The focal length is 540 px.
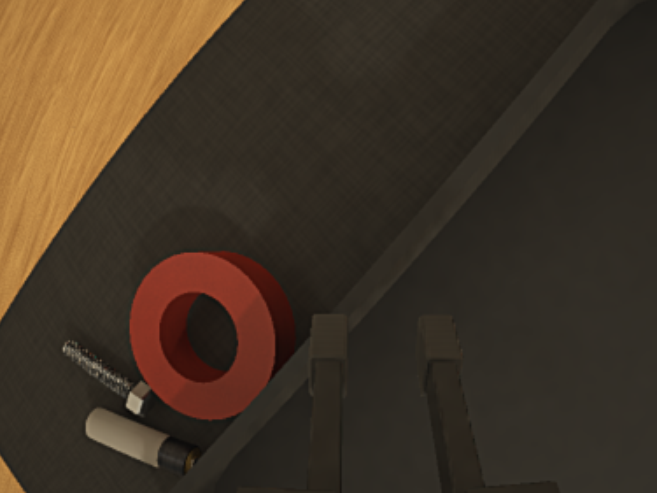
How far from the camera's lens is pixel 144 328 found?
0.190 meters

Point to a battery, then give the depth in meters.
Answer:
(142, 442), 0.198 meters

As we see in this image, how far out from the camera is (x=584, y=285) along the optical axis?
0.528 ft

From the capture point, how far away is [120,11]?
134.8 cm

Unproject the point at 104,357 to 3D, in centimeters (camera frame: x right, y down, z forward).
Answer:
(-9.7, 4.8, 21.9)

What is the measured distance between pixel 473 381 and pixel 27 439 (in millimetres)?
218

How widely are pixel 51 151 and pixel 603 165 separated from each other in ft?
5.117

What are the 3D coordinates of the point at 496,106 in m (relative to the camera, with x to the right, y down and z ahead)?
(0.056, -0.047, 0.171)

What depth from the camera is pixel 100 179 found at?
0.218m

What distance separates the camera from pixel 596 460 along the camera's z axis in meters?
0.159

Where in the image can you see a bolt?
(113, 378)

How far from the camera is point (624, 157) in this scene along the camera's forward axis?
0.512 feet

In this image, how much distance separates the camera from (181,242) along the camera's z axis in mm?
206

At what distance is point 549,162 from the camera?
16.4 cm
